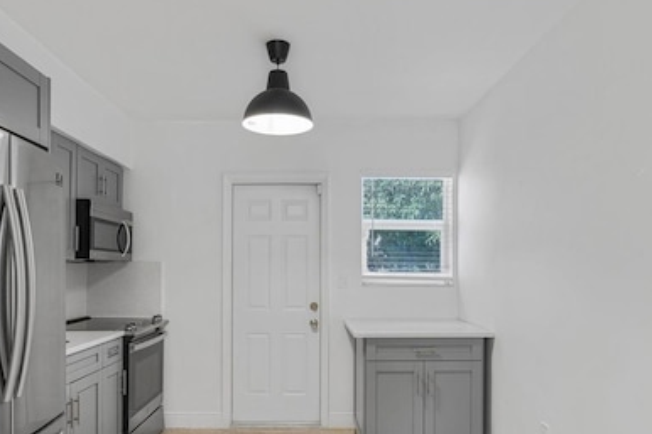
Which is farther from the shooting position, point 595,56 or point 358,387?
point 358,387

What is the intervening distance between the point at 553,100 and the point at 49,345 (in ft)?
8.45

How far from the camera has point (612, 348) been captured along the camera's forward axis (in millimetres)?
2090

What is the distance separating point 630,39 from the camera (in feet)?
6.80

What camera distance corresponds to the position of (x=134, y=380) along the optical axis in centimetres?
347

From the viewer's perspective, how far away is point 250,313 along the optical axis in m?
4.32

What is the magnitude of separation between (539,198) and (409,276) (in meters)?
1.72

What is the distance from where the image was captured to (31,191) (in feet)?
6.12

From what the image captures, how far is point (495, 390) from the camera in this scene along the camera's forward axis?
11.1 feet

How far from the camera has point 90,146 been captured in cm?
351

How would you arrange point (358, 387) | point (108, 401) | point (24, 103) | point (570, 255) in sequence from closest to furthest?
point (24, 103) < point (570, 255) < point (108, 401) < point (358, 387)

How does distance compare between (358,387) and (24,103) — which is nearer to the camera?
(24,103)

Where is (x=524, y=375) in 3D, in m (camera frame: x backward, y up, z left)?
(-2.94, -0.90, -1.12)

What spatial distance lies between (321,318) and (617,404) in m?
2.55

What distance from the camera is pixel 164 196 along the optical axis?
171 inches

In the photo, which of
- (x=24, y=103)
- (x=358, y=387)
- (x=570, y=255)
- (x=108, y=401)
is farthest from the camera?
(x=358, y=387)

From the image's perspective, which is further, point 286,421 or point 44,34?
point 286,421

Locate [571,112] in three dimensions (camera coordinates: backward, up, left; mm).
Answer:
(-2518, 477, -1135)

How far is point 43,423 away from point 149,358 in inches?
77.1

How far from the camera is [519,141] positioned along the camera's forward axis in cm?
315

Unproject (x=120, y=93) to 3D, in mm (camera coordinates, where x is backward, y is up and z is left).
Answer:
(-3746, 870, 1467)

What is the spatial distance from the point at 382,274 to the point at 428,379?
3.68 feet

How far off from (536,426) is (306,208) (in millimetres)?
2404
